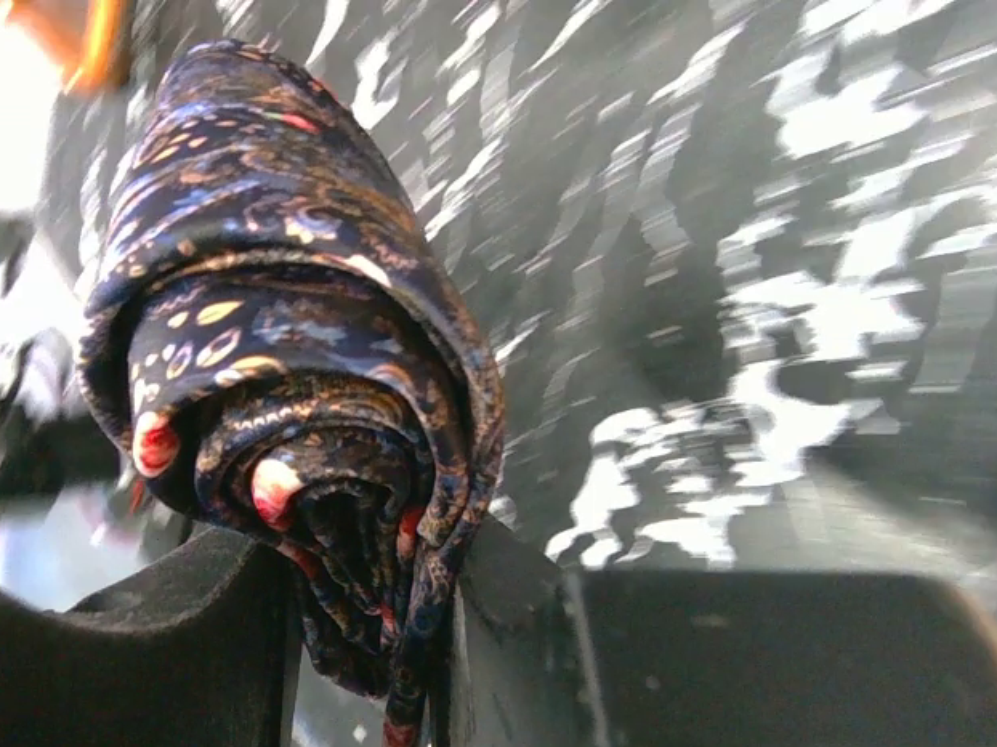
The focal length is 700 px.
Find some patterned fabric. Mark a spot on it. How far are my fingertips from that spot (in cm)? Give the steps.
Where the fingertips would meet: at (366, 474), depth ≈ 14.9 cm
Patterned fabric: at (290, 383), depth ≈ 8.4 cm
Ahead = object depth - fingertip depth = 8.4 - 14.9 = -6.5 cm
Right of the fingertips ≈ -0.6 cm
Down from the fingertips ≈ -1.9 cm
Distance = sqrt(ahead^2 + right^2 + down^2) = sqrt((-6.5)^2 + (-0.6)^2 + (-1.9)^2) = 6.8 cm
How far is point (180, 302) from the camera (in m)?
0.084
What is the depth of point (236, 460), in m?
0.087
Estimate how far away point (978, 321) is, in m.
0.169
